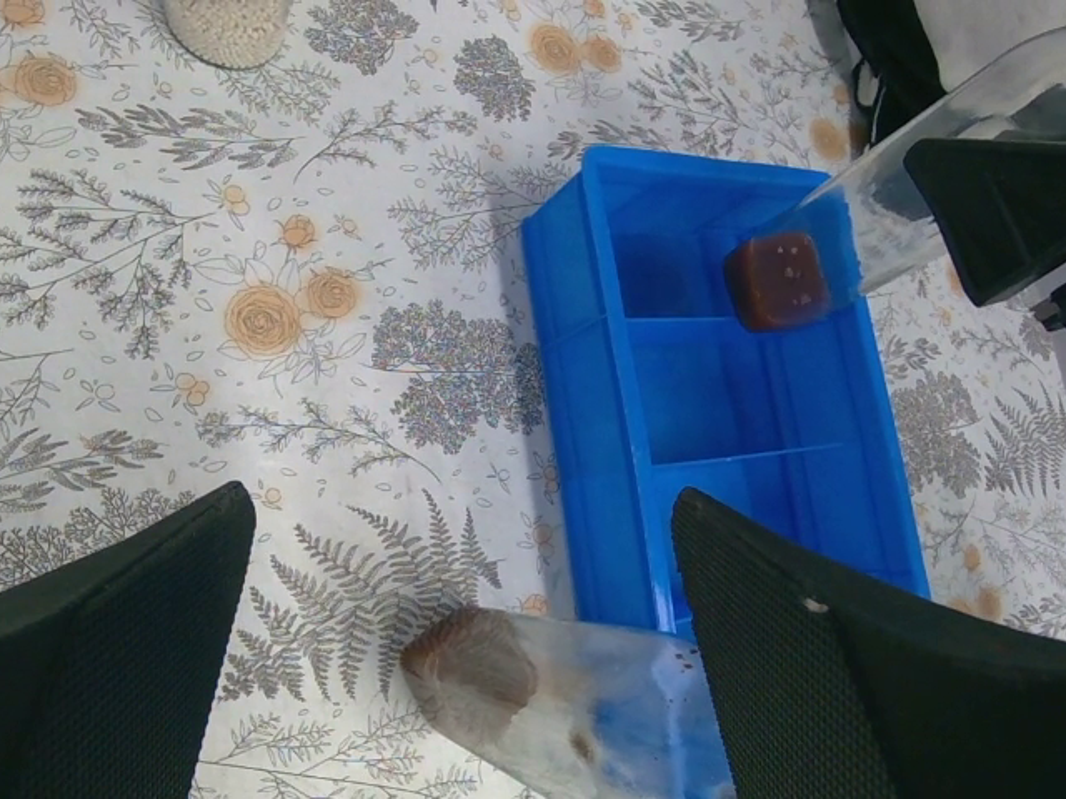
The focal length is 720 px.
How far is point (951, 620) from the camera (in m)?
0.080
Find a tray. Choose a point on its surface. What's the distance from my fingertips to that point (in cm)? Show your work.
Where the fingertips would meet: pixel (464, 497), depth ≈ 14.9 cm
Tray: pixel (557, 335), depth ≈ 42.0 cm
Ahead = object depth - fingertip depth = 42.0 - 14.9 = 27.1 cm
Right of the fingertips ≈ 5.0 cm
Down from the fingertips ≈ -6.1 cm
Total distance = sqrt(ahead^2 + right^2 + down^2) = sqrt(27.1^2 + 5.0^2 + (-6.1)^2) = 28.2 cm
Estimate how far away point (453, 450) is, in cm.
40.9
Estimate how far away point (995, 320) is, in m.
0.645
